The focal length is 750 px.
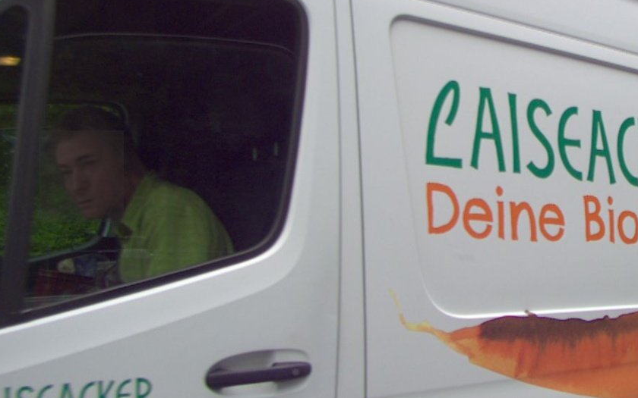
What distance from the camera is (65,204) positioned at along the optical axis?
1.53 m

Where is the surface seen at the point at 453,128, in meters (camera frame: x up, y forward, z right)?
(0.18, 1.94, 0.35)

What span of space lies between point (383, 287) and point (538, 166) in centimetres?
76

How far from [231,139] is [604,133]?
1.22 metres

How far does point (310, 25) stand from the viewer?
192 cm

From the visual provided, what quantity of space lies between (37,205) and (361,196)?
28.7 inches

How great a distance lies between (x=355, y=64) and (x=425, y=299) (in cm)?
60

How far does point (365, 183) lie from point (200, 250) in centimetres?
46

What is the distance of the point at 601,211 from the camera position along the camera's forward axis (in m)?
2.27

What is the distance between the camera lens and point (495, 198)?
197cm

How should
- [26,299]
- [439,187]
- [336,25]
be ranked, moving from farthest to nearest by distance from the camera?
[336,25], [439,187], [26,299]

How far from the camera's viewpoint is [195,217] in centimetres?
171

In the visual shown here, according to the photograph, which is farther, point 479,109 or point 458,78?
point 458,78

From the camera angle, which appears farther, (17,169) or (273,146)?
(273,146)

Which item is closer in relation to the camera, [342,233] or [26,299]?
[26,299]

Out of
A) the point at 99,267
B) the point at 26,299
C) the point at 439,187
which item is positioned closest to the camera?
the point at 26,299

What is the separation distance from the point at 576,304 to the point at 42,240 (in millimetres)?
1391

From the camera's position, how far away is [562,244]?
2.22 m

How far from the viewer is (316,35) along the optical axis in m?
1.86

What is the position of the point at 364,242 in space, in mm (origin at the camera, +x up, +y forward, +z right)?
(-95, 1717, 107)

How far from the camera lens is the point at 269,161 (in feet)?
6.16

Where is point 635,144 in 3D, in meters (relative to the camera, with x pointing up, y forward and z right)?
(0.19, 2.46, 1.07)

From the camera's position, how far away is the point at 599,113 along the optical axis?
7.72 feet
